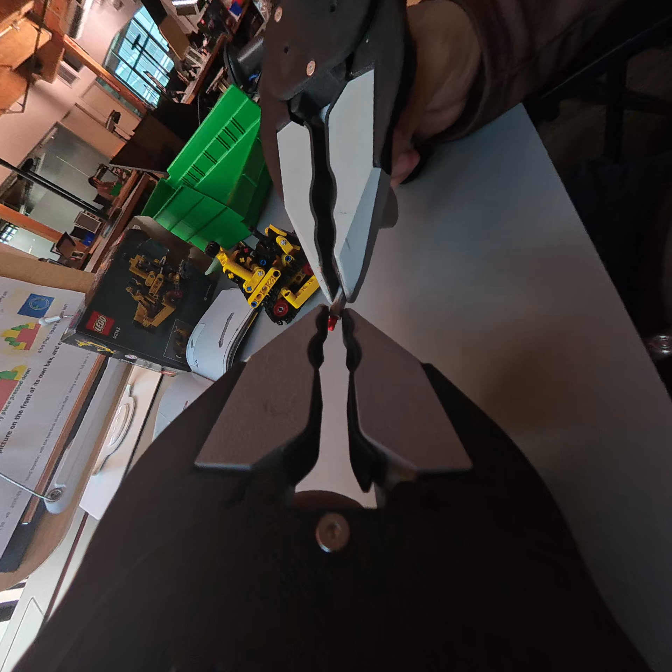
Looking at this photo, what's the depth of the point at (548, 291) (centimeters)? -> 13.4 centimetres
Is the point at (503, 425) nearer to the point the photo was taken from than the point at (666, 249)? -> yes
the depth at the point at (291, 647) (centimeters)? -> 3.8 centimetres
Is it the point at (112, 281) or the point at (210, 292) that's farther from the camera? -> the point at (210, 292)
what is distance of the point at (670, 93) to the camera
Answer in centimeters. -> 72.5 centimetres
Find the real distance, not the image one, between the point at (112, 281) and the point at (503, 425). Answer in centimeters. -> 37.9 centimetres
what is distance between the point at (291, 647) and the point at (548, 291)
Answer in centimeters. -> 15.7 centimetres
